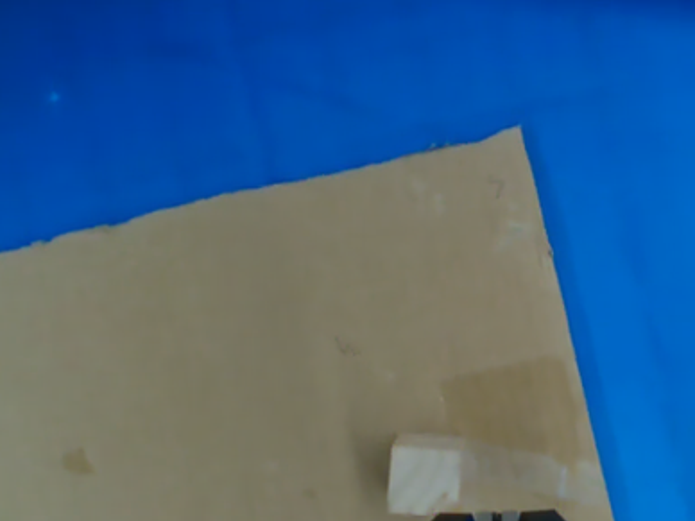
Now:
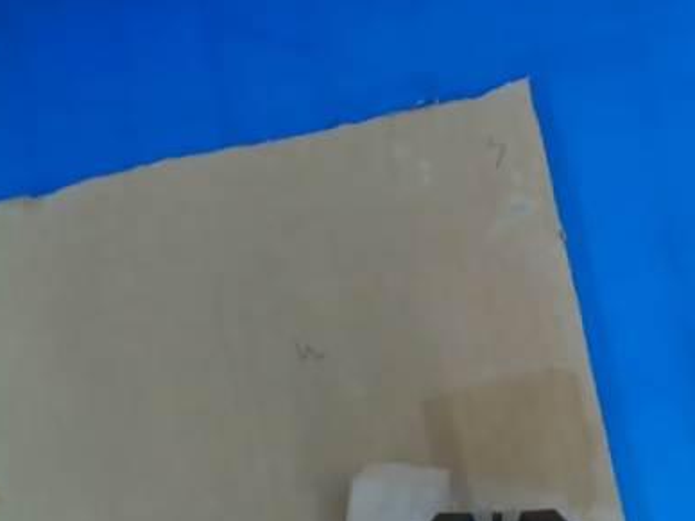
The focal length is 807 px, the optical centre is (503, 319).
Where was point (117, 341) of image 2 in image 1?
[189, 343]
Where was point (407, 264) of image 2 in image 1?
[426, 276]
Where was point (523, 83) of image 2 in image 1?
[516, 130]
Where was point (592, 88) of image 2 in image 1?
[570, 132]
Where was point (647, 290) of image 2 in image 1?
[616, 294]
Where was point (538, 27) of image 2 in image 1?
[526, 83]
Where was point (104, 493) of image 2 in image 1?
[184, 466]
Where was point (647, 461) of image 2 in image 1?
[618, 426]
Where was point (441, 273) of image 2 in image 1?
[453, 283]
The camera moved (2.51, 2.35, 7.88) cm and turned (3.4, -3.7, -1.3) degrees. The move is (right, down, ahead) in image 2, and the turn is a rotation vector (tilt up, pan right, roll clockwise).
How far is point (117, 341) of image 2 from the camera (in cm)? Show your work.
Same point in image 1: (189, 343)
Lens distortion: small
With the camera's turn undone = (189, 343) rotated by (-3.4, 3.7, 1.3) degrees = (246, 384)
Shift in x = 246 − 117 = 129 px
Pixels from centre = 246 − 503 = -257 px
Depth = (focal length × move right − pixels from centre × move ahead) ÷ shift = (807 × 2.51 − (-257) × 7.88) ÷ 129 = (2025.57 − (-2025.16)) ÷ 129 = 4050.73 ÷ 129 = 31.4 cm
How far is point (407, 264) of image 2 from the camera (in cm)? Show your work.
Same point in image 1: (426, 276)
Lens distortion: small
With the camera's turn undone = (426, 276) rotated by (-3.4, 3.7, 1.3) degrees = (479, 323)
Shift in x = 479 − 407 = 72 px
Pixels from centre = 479 − 503 = -24 px
Depth = (focal length × move right − pixels from centre × move ahead) ÷ shift = (807 × 2.51 − (-24) × 7.88) ÷ 72 = (2025.57 − (-189.12)) ÷ 72 = 2214.69 ÷ 72 = 30.8 cm
